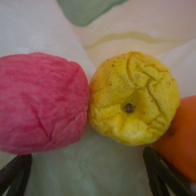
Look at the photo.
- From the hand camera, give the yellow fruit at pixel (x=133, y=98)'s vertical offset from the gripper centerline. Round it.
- 5 cm up
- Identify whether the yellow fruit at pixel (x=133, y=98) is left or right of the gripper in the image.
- right
